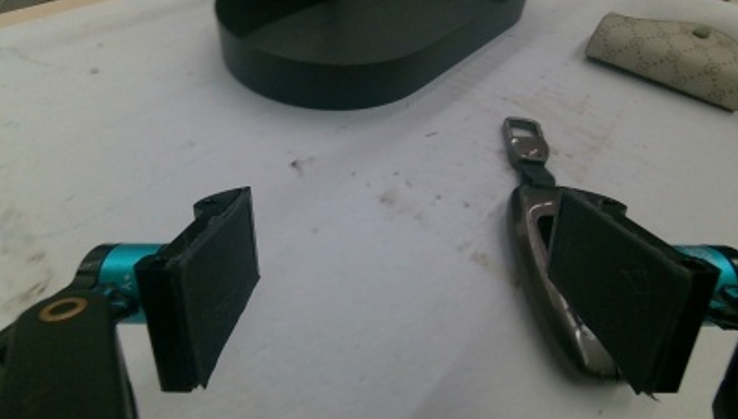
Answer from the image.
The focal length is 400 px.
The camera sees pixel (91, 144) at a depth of 206 mm.
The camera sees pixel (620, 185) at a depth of 218 mm.
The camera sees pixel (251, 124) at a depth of 226 mm.
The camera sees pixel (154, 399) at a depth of 131 mm.
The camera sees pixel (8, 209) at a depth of 175 mm.
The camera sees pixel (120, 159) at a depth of 200 mm.
